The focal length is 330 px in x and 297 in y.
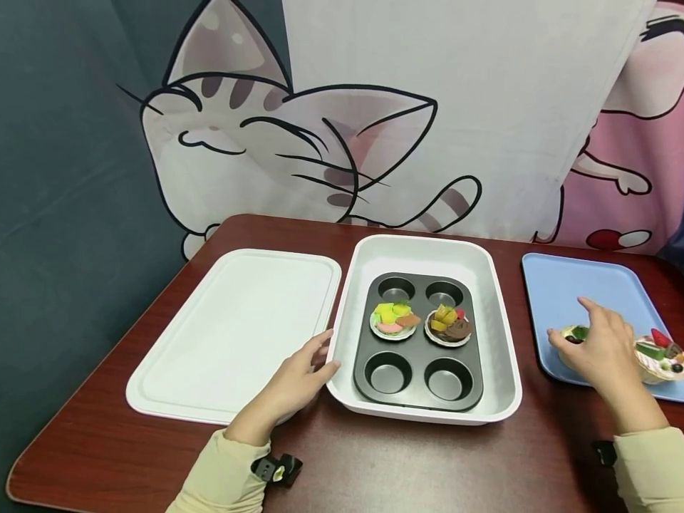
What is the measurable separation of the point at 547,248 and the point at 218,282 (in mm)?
685

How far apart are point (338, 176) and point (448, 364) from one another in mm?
455

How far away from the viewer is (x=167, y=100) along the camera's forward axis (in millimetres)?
616

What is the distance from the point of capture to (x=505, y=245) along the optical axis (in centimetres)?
70.6

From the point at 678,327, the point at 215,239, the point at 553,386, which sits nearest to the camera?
the point at 553,386

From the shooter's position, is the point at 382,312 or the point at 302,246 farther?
the point at 302,246

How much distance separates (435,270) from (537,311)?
19.2cm

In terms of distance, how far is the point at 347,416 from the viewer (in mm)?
443

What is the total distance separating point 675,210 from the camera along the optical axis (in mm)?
547

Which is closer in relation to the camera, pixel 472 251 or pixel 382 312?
pixel 382 312

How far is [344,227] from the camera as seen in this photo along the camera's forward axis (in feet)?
2.63

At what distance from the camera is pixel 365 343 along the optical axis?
1.648ft

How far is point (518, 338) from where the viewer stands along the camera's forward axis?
1.676 feet

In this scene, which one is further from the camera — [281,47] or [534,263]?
[534,263]

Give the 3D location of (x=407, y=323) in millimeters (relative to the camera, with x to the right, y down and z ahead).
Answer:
(99, 112, 491)

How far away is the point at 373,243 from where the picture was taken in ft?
2.09

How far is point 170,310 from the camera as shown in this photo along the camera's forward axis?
0.60 meters

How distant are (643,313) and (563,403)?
0.836 ft

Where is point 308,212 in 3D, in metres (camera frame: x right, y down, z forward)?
(-0.076, -0.112, 0.784)

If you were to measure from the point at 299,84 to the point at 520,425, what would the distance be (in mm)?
669

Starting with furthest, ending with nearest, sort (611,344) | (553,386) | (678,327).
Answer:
(678,327)
(553,386)
(611,344)

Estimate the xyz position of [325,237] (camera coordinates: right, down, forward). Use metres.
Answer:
(-0.035, -0.049, 0.771)

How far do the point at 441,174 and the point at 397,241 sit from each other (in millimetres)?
170
